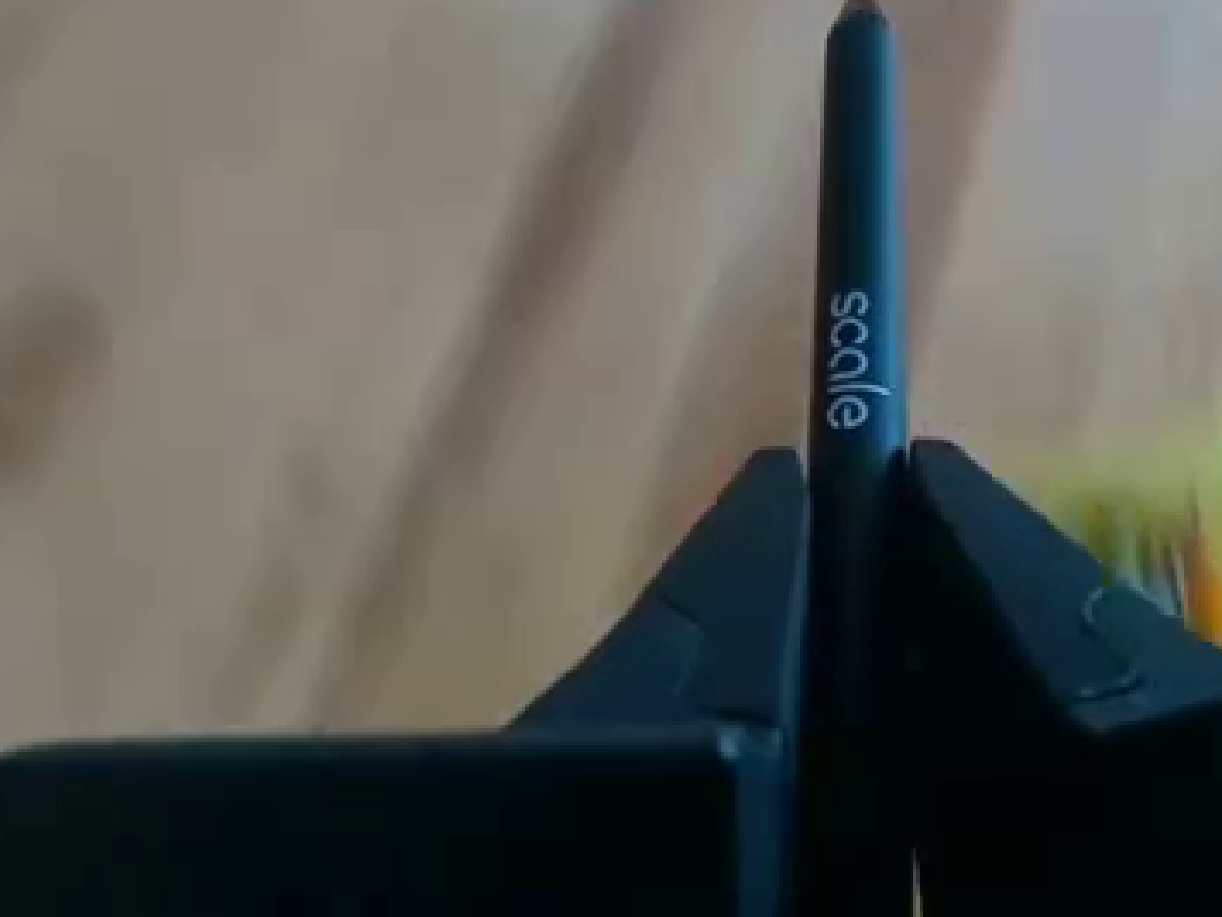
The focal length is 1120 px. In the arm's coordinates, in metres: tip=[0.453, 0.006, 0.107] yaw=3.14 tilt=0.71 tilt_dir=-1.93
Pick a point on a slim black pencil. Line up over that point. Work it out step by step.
Slim black pencil: at (859, 300)
Spot straight below the gripper: (631, 563)
Gap right in the picture ≈ -0.001 m
Gap up in the picture ≈ 0.018 m
Picture right, in the arm's axes = (cos(yaw), sin(yaw)) = (cos(3.14), sin(3.14)) = (-1.000, 0.002)
Picture up, in the arm's axes = (-sin(yaw), cos(yaw)) = (-0.002, -1.000)
Move = gap right × picture right + gap up × picture up = -0.001 × (-1.000, 0.002) + 0.018 × (-0.002, -1.000) = (0.001, -0.018) m
Target = tip + move = (0.453, 0.006) + (0.001, -0.018) = (0.454, -0.012) m
Length of the move = √(0.001² + (-0.018)²) = 0.018 m
Lined up before the move (within 0.02 m)? 0.018 < 0.02, so yes
